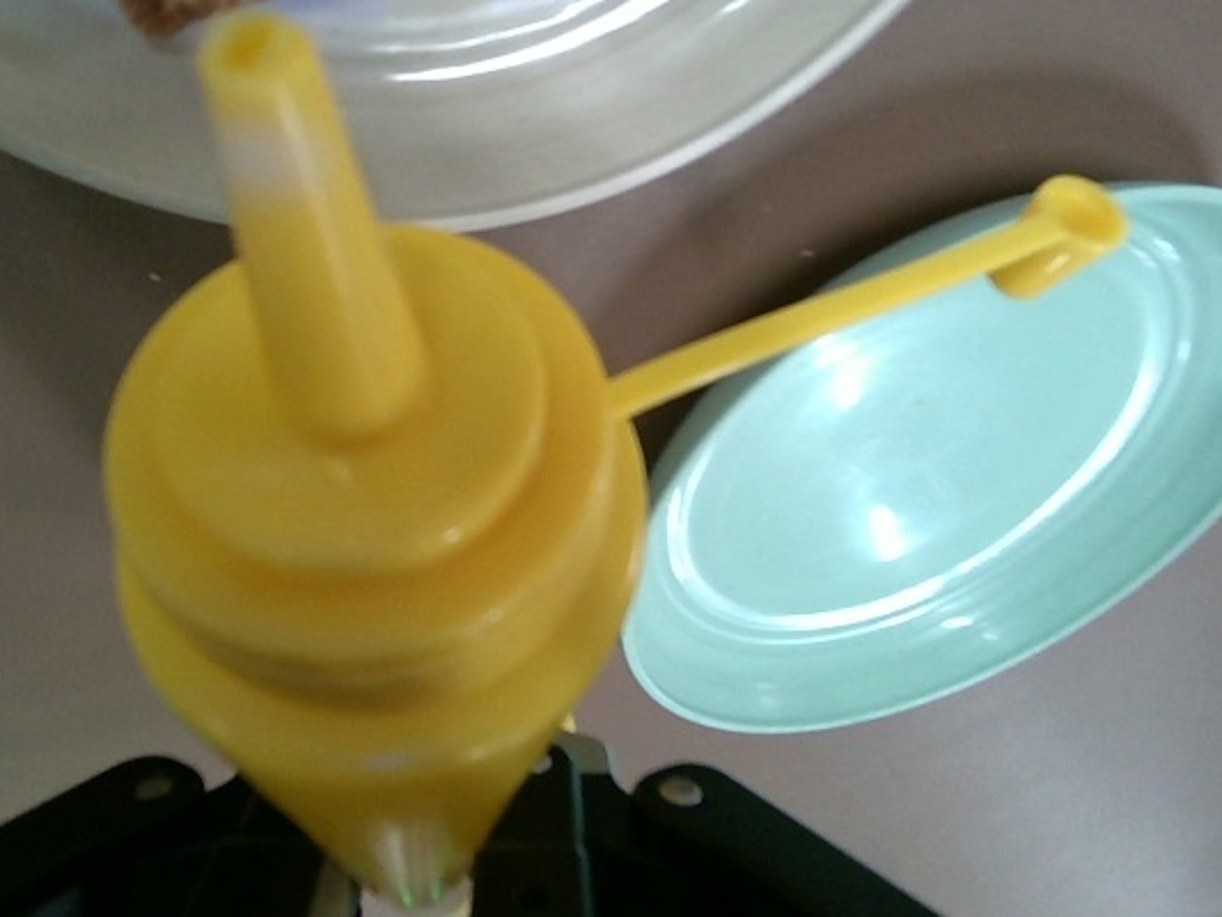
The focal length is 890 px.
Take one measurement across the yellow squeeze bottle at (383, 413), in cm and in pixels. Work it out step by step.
Physical size ≈ 7.3 cm
Endpoints: (138, 652), (529, 272)
Apparent size = √((529 − 138)² + (652 − 272)²) = 545 px
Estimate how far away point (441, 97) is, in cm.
15.0
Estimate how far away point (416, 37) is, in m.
0.15
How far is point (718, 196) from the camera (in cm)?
18.5
